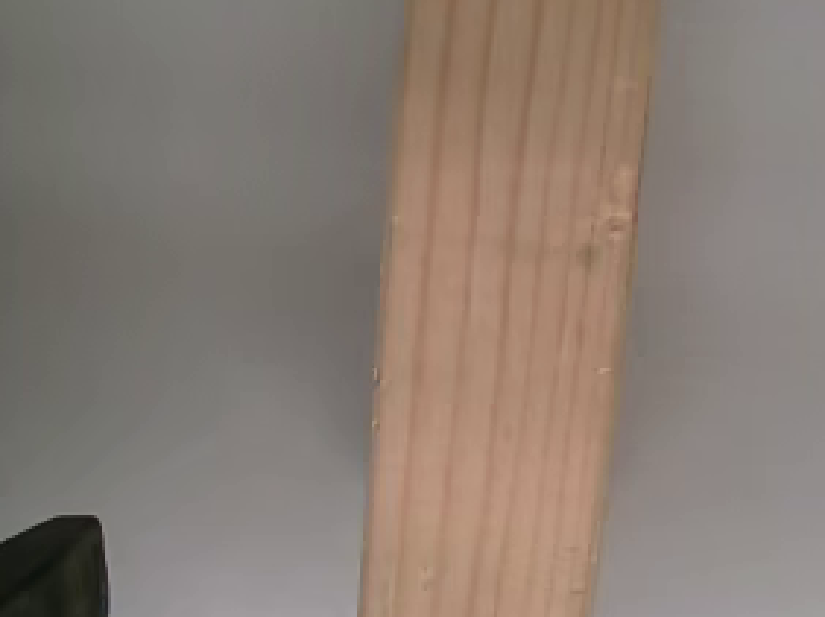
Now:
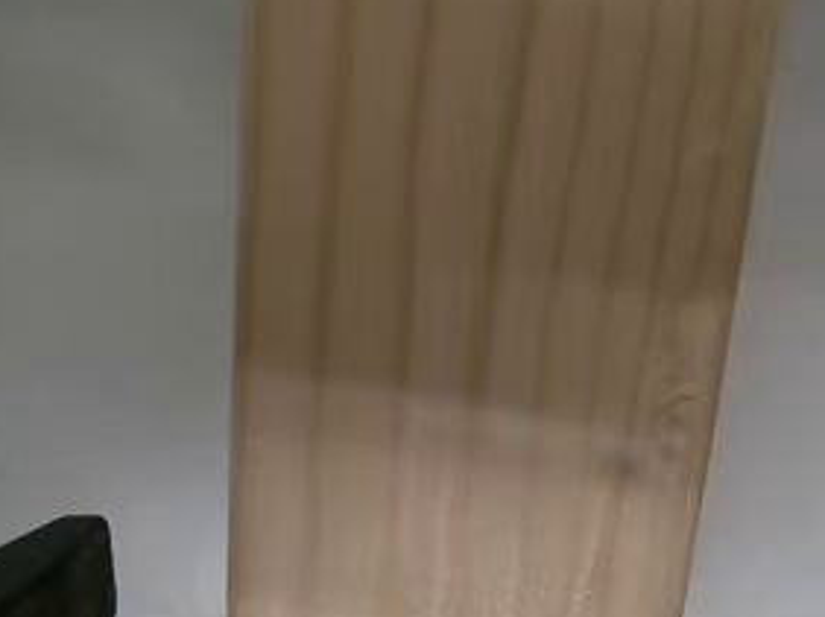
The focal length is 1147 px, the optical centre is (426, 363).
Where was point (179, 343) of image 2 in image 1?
[293, 282]
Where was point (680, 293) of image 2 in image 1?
[613, 164]
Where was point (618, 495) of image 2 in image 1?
[587, 271]
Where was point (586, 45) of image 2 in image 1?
[564, 43]
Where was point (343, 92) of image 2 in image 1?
[446, 67]
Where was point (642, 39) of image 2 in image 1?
[591, 40]
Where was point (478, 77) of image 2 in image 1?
[512, 59]
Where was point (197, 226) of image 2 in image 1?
[308, 203]
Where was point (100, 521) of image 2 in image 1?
on the gripper
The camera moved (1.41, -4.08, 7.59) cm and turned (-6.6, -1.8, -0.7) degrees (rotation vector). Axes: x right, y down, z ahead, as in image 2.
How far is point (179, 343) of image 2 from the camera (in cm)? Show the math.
Match in image 1: (293, 282)
Lens distortion: small
Without the rotation = (293, 282) rotated by (6.6, 1.8, 0.7) degrees = (330, 147)
Shift in y = 147 - 343 = -196 px
Pixels from centre = 147 - 363 = -216 px
Depth = (focal length × move down - pixels from centre × move ahead) / shift = (1147 × (-4.08) - (-216) × 7.59) / (-196) = (-4679.76 - (-1639.44)) / (-196) = -3040.32 / (-196) = 15.5 cm
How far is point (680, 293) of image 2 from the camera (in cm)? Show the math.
Match in image 1: (613, 164)
Lens distortion: small
Without the rotation = (613, 164) rotated by (6.6, 1.8, 0.7) degrees = (659, 26)
Shift in y = 26 - 293 = -267 px
Pixels from centre = 26 - 363 = -337 px
Depth = (focal length × move down - pixels from centre × move ahead) / shift = (1147 × (-4.08) - (-337) × 7.59) / (-267) = (-4679.76 - (-2557.83)) / (-267) = -2121.93 / (-267) = 7.9 cm
